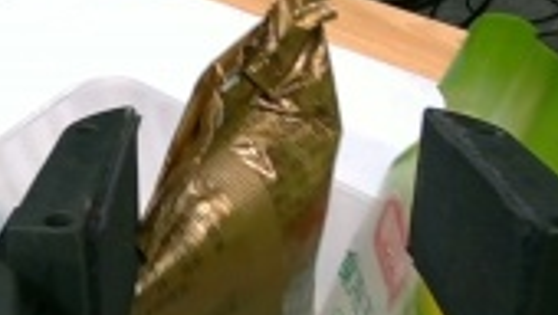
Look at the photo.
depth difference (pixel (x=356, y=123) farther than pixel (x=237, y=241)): 27.5 cm
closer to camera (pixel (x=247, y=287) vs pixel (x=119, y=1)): pixel (x=247, y=287)
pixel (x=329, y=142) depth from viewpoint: 15.3 cm
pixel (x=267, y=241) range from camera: 14.3 cm
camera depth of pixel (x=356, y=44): 50.1 cm
